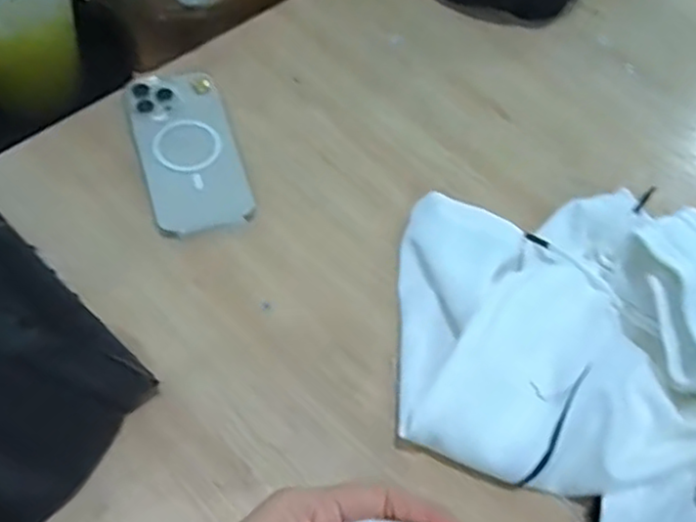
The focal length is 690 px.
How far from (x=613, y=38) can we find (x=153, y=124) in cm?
45.6

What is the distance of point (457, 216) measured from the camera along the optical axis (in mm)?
540

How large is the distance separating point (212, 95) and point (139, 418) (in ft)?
0.934

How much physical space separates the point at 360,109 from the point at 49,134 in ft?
0.870

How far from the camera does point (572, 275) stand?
50.5 cm

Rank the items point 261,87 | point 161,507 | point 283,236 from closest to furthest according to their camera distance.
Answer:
point 161,507 < point 283,236 < point 261,87

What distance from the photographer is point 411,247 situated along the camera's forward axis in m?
0.530

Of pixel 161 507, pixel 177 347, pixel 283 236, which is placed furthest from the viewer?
pixel 283 236

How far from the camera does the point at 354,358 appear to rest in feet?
1.639

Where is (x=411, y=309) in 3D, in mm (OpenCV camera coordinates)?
(46, 35, 505)

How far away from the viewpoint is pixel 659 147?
0.642 metres

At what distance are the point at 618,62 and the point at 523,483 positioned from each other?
0.442 meters

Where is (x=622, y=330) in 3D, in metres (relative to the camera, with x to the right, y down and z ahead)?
(0.188, 0.048, 0.474)

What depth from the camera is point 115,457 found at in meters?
0.436

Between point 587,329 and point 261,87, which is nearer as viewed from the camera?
point 587,329

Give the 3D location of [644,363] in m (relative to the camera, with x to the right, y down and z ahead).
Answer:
(0.196, 0.067, 0.458)

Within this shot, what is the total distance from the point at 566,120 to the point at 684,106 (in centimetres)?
12.1

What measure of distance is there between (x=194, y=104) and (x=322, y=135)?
112 millimetres

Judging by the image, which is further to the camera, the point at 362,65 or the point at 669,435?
the point at 362,65

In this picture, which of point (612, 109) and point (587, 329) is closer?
point (587, 329)

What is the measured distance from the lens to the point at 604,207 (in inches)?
21.48

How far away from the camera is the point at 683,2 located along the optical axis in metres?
0.736

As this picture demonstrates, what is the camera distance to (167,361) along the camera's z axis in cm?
48.0
